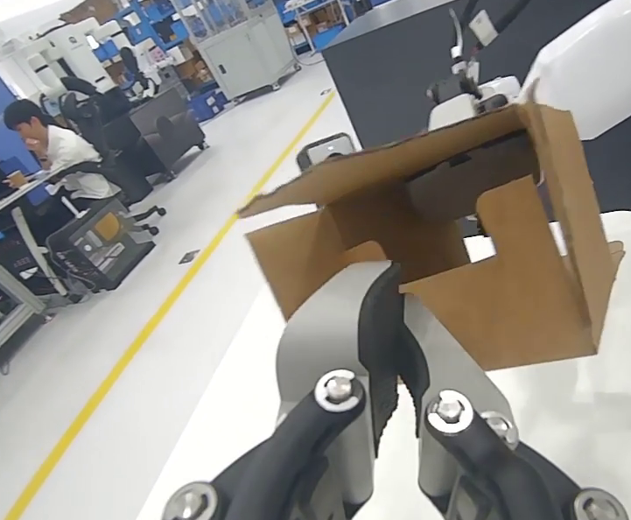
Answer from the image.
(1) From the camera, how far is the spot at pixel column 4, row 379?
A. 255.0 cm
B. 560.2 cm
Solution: A.
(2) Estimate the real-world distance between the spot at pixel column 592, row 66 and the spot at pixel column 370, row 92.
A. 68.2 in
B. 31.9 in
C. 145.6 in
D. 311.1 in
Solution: B.
